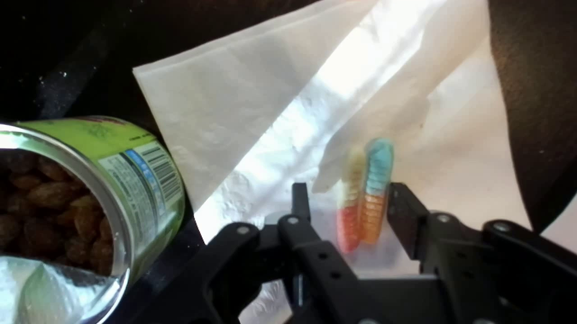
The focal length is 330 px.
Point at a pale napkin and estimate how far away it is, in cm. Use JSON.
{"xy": [353, 71], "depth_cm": 16.5}
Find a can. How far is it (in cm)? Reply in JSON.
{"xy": [113, 154], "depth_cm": 13.1}
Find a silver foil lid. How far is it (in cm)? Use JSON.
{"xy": [52, 294], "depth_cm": 11.5}
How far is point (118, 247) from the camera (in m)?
0.123
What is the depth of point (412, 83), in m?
0.166
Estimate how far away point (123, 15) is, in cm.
16.2
